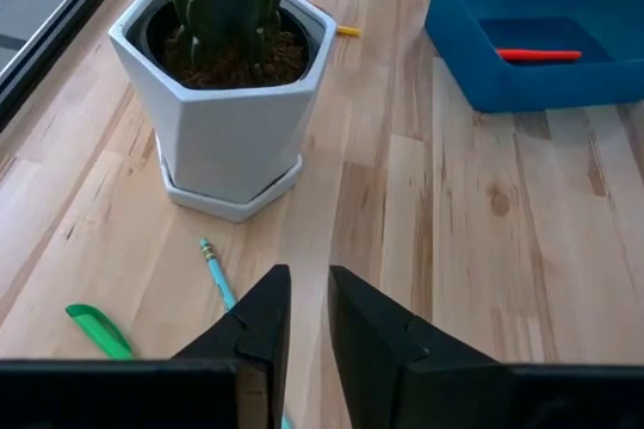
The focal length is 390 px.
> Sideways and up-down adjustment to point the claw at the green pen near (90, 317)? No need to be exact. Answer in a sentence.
Before approaching the green pen near (90, 317), the arm must first move 14 cm to the left and 10 cm down.
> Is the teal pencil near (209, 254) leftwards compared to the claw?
Yes.
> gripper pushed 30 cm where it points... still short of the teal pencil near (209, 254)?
No.
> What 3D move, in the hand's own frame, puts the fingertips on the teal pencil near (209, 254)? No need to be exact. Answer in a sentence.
It's 7 cm to the left, 8 cm down and 18 cm forward.
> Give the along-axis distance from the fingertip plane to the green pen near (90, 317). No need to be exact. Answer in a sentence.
The forward offset of the green pen near (90, 317) from the gripper's fingertips along the gripper's pointing direction is 13 cm.
